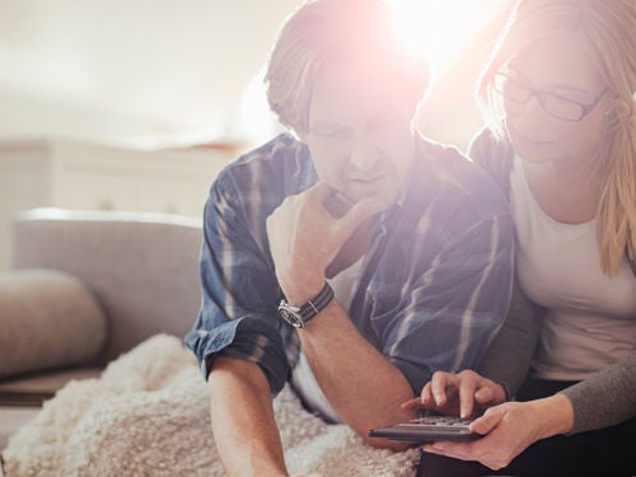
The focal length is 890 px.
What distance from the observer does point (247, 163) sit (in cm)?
117

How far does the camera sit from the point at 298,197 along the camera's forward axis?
1.05 metres

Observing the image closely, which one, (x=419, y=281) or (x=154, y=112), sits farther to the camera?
(x=154, y=112)

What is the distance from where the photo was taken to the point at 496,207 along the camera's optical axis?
1.12 meters

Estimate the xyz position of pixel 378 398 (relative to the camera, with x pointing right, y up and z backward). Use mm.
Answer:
(71, -188, -1041)

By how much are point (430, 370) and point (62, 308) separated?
3.37 ft

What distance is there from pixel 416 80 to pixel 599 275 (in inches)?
13.4

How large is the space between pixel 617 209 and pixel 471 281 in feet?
0.67

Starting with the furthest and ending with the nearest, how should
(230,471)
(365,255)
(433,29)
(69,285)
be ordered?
(433,29) → (69,285) → (365,255) → (230,471)

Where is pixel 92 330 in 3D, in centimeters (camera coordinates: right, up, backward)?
(-48, -19, -190)

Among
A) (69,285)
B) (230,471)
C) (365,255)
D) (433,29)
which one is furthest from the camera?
(433,29)

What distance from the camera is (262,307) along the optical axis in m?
1.11

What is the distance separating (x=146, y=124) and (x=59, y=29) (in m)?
0.79

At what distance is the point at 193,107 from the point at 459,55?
1.13 m

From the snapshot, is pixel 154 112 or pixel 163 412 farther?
pixel 154 112

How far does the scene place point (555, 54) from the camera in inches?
41.0

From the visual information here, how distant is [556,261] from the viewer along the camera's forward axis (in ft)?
3.71

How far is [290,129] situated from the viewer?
1094 millimetres

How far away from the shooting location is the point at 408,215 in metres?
1.11

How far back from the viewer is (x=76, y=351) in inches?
74.1

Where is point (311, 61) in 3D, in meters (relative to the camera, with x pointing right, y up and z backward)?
(-0.01, 0.20, -1.02)

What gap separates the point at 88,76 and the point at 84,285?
137 centimetres

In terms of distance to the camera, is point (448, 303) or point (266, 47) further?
point (266, 47)
